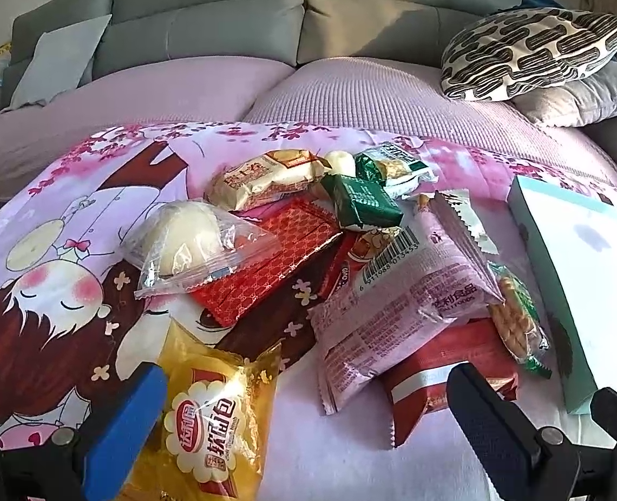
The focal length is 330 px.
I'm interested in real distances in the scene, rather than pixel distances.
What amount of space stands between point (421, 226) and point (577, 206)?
0.922 feet

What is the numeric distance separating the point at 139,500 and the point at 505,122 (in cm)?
63.2

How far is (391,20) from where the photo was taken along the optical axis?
76.1 cm

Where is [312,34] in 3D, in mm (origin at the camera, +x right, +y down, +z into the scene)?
(14, -638, 833)

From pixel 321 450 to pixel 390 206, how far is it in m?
0.17

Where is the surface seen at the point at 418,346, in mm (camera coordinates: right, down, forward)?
(52, 45, 147)

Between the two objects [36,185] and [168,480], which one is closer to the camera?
[168,480]

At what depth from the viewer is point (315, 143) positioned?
36.5 centimetres

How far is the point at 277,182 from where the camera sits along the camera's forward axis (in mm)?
256

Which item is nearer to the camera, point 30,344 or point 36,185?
point 30,344

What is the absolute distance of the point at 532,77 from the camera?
42.7 centimetres

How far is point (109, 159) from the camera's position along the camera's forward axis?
33.8cm

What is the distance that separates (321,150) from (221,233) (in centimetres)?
20.0

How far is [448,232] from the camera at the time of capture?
0.481 ft

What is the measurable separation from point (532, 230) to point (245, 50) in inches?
36.73

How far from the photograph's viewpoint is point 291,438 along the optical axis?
0.474ft

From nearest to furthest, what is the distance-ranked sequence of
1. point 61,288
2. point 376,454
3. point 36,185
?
point 376,454 → point 61,288 → point 36,185

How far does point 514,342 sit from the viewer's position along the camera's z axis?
5.86 inches

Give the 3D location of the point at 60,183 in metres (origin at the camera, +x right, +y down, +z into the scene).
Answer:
(-0.285, -0.083, 0.300)

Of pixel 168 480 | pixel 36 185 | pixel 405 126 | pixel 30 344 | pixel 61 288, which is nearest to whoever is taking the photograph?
pixel 168 480

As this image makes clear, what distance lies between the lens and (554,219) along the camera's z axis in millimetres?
278

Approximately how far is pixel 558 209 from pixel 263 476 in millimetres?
364

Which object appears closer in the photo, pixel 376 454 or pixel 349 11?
pixel 376 454
